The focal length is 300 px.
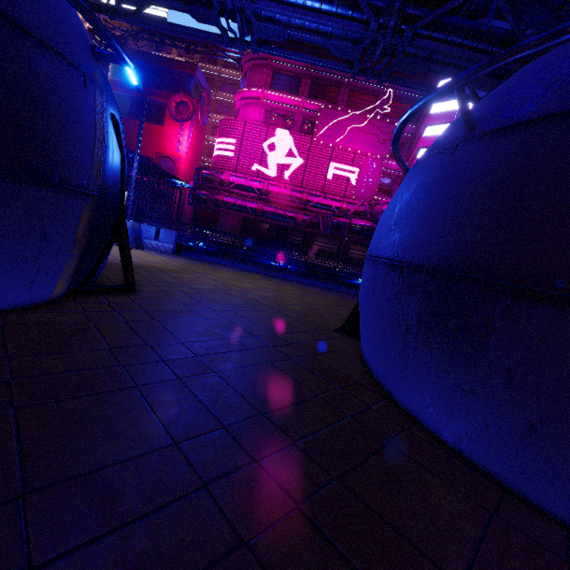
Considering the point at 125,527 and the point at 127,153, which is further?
the point at 127,153

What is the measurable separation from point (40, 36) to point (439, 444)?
6.23m

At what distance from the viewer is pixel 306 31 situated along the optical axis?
10575 millimetres

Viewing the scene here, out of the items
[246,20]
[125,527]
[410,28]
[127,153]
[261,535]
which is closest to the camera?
[125,527]

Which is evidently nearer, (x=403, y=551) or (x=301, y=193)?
(x=403, y=551)

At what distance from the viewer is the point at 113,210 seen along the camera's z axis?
16.4 feet

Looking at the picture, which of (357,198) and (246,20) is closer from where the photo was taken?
(246,20)

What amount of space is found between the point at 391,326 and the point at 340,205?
3595 centimetres

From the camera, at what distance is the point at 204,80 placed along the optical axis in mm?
48868

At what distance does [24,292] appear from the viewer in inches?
151

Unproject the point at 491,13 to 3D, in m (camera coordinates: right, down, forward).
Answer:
(21.71, -28.50, 31.92)

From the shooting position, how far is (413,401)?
344cm

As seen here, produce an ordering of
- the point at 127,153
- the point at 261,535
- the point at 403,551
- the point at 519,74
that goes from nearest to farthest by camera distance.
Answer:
the point at 261,535, the point at 403,551, the point at 519,74, the point at 127,153

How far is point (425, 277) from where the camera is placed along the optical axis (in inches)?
126

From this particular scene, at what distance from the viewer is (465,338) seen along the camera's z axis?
2749 millimetres

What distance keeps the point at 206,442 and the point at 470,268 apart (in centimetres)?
273

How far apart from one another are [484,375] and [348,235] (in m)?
28.8

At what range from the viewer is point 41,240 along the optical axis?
3.67m

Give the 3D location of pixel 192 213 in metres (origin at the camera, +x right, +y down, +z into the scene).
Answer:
(-15.88, -12.33, 51.32)

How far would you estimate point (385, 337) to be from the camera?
3.87 meters

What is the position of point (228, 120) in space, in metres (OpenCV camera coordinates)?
(-7.16, -20.85, 37.80)

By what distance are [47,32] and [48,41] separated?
129 mm

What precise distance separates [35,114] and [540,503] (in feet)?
20.1
